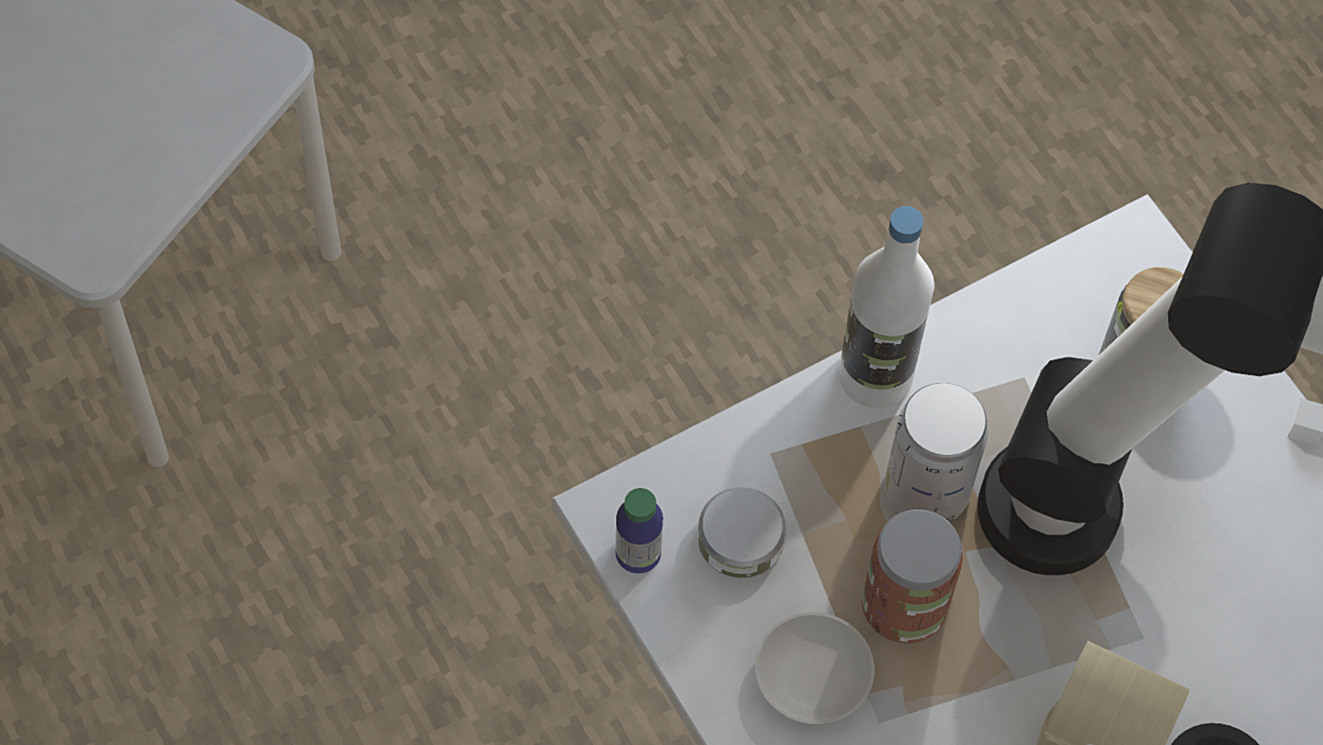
Prompt: closest to cam between the surface at (943, 118) and the bottle seen at (887, 317)?
Response: bottle seen at (887, 317)

Prompt: I want to know how far the bowl seen at (815, 667) is from the jar seen at (936, 451). (in m)
Response: 0.24

Prompt: Of the two, the bowl seen at (815, 667) and the surface at (644, 444), which is closest to the camera?
Response: bowl seen at (815, 667)

Prompt: Give the depth of the surface at (1301, 247) relative to the camera. (in m)
Response: 2.10

Prompt: How far away does the jar seen at (936, 451) sit from the point where this was shot? (in m)
Response: 2.48

Prompt: Compare the depth of the surface at (980, 457) and the surface at (1246, 269). Which is farther?
Response: surface at (980, 457)

